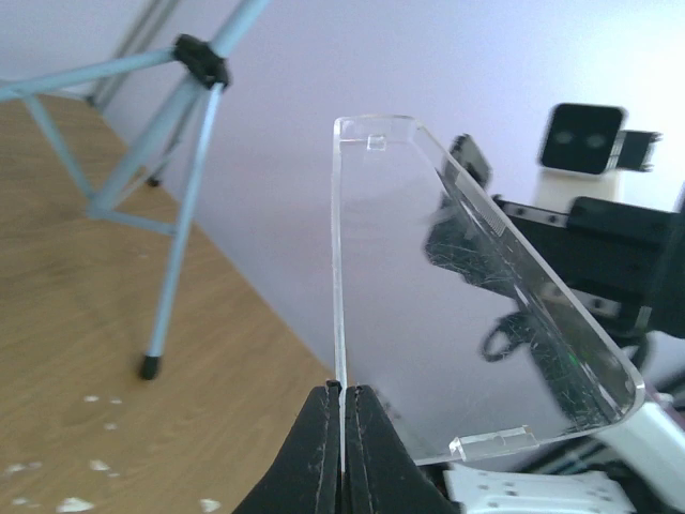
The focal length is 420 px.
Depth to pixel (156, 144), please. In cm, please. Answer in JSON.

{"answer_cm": 45.1}

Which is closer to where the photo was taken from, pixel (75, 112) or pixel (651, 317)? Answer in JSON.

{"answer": "pixel (651, 317)"}

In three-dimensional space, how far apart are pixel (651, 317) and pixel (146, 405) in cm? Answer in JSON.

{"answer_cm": 42.4}

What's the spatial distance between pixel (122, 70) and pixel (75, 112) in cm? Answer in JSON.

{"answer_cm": 34.8}

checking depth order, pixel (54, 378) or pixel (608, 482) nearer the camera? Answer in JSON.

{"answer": "pixel (54, 378)"}

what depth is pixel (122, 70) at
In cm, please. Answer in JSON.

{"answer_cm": 39.5}

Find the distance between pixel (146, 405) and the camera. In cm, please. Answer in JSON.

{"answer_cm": 41.8}

